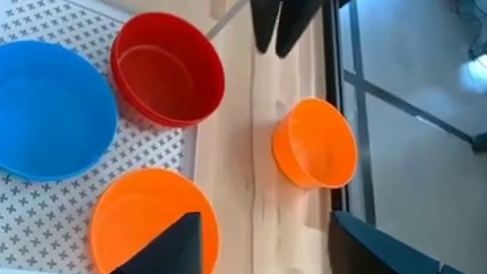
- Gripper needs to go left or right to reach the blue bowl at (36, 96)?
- Left.
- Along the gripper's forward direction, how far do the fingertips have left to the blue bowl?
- 28.4 centimeters.
